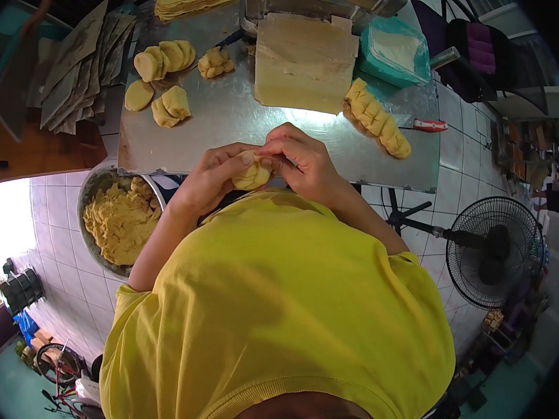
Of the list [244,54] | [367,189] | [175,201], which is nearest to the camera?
[175,201]

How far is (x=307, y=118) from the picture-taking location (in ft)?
1.172

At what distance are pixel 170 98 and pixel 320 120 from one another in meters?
0.264

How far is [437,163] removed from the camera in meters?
1.081

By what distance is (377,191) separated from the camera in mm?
1057

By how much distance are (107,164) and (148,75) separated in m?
0.408

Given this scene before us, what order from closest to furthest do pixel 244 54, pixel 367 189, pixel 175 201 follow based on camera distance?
pixel 175 201
pixel 244 54
pixel 367 189

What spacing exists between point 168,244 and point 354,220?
0.839 feet

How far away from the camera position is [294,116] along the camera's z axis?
1.168 feet

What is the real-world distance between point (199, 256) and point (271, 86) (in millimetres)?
296

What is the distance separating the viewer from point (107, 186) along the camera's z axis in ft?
1.891

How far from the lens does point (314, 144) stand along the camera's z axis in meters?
0.239

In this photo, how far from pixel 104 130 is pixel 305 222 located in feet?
3.984

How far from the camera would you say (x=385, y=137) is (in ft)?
1.161

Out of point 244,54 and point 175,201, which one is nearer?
point 175,201

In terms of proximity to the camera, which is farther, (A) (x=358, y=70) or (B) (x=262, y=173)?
(A) (x=358, y=70)

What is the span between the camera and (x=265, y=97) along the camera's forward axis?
1.110 feet

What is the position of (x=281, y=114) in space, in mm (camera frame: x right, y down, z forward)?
(6, -168, 353)

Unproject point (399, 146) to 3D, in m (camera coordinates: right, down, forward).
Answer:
(0.234, -0.121, 0.354)

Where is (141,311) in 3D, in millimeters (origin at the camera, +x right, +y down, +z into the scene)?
(-137, 104, 165)

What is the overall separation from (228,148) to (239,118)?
12.0cm

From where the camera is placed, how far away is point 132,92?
29.0 centimetres

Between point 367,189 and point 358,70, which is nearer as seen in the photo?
point 358,70
